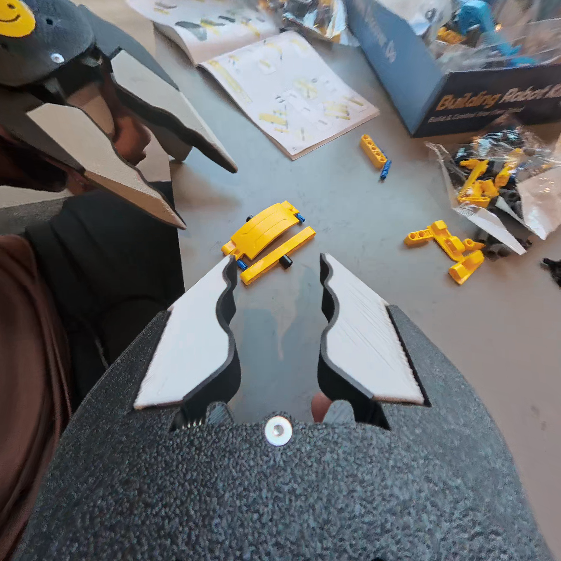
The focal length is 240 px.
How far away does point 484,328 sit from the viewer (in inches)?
6.84

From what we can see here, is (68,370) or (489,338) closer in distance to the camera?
(489,338)

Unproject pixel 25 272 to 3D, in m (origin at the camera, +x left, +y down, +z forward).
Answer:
(0.259, -0.008, 0.240)

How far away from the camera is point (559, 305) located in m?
0.18

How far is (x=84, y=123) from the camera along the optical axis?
0.479 feet

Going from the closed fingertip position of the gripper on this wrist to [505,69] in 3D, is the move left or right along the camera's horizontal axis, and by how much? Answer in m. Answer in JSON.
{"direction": "right", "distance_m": 0.192}

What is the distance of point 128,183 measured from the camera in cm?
15.2

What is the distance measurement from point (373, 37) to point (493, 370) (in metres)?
0.37

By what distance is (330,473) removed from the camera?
0.04m

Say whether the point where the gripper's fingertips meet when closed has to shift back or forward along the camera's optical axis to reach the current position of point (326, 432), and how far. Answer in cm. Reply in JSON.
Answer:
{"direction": "back", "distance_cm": 10.1}

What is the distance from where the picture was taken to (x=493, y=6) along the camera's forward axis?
0.869 feet

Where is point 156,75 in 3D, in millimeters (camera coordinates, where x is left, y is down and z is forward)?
(87, -145, 166)

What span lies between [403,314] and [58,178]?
1.042 ft

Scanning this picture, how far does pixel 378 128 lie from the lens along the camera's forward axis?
25.4cm

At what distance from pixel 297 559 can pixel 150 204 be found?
180mm

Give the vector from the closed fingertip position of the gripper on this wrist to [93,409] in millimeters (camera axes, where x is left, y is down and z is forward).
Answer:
(47, 46, -94)

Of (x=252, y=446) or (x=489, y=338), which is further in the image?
(x=489, y=338)

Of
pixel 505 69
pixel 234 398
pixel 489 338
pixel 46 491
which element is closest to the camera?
pixel 46 491

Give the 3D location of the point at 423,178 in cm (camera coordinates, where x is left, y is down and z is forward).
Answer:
(-13.9, -9.9, 22.9)

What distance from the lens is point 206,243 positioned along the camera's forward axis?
18.9 cm

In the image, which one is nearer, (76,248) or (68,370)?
(68,370)

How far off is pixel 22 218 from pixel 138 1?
1.07m

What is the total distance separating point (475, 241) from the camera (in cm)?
20.3

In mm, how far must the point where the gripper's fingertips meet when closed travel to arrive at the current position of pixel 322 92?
235

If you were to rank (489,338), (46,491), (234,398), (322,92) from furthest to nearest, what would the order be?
(322,92), (489,338), (234,398), (46,491)

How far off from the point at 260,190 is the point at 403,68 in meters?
0.20

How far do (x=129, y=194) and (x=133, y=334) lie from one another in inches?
6.05
